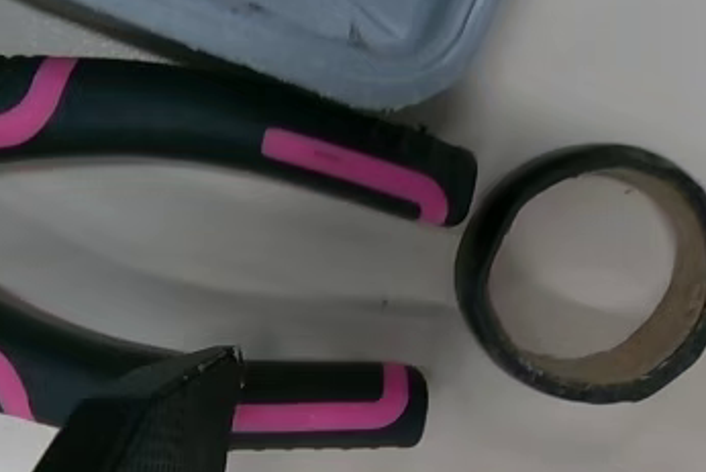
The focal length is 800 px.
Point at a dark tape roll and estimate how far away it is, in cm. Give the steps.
Location: (623, 372)
Endpoints: (591, 146), (591, 401)
Span in the image = 401 - 146 = 255 px
True span ≈ 4.1 cm
Depth = focal length × true span / span in the image = 800 × 4.1 / 255 = 12.9 cm
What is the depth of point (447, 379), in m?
0.134
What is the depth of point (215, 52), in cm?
10.9
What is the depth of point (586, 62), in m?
0.127
